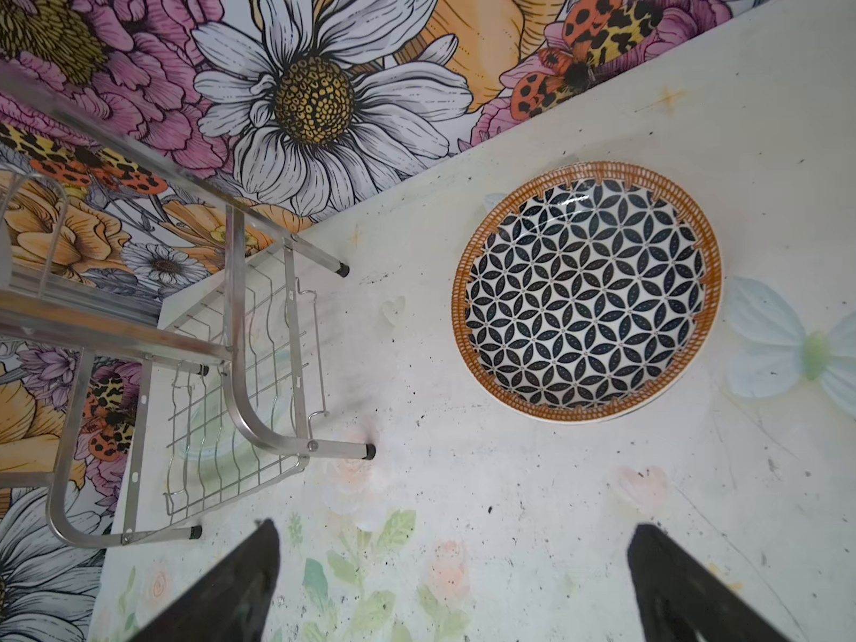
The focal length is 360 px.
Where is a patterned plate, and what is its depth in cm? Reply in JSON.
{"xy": [588, 282], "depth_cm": 30.7}
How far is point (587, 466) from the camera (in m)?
0.286
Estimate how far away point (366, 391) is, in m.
0.413
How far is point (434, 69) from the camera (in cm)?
36.4
